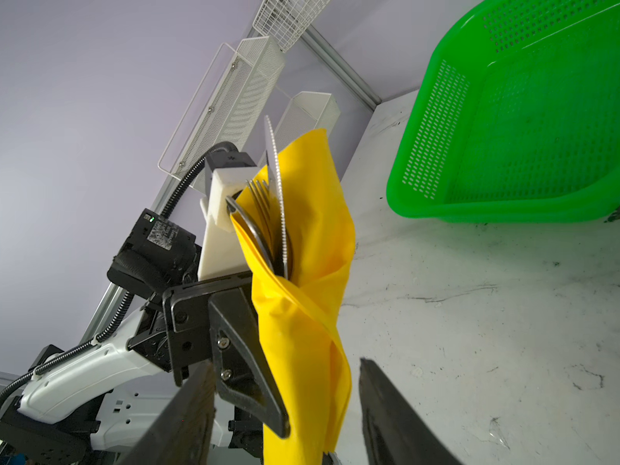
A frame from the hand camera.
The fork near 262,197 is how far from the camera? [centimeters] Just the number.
12.6
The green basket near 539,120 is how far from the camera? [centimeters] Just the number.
40.5
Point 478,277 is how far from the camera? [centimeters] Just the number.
38.2
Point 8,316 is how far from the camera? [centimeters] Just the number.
48.4
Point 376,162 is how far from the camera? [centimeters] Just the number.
67.2
